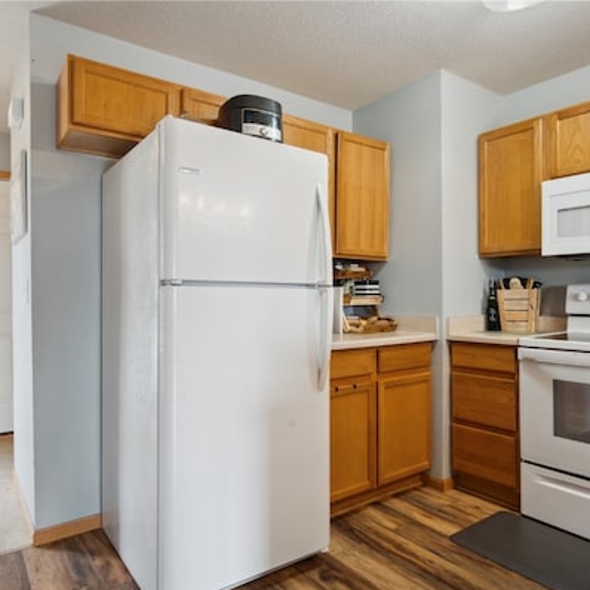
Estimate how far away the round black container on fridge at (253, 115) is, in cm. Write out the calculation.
Opposite edges: (219, 108), (282, 123)
Real size ≈ 26.1 cm
Apparent size = √((282 − 219)² + (123 − 108)²) = 65 px
Focal length ≈ 440 px
Depth = focal length × real size ÷ apparent size = 440 × 26.1 ÷ 65 = 176.7 cm
